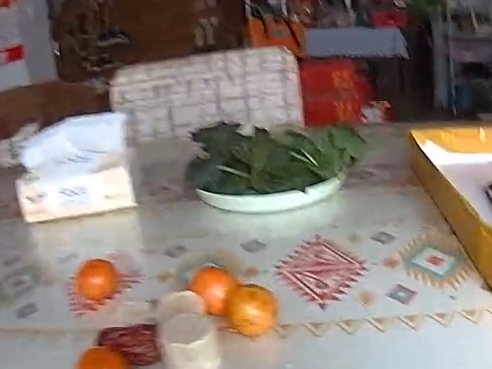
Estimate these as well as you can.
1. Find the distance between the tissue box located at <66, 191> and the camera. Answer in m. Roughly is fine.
It's about 0.51 m away.
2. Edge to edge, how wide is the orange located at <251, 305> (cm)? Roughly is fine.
3 cm
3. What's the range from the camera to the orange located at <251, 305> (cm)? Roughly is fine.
Somewhere near 30 cm.
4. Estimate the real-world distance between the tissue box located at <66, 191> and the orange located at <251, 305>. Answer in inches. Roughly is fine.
My estimate is 13 in.
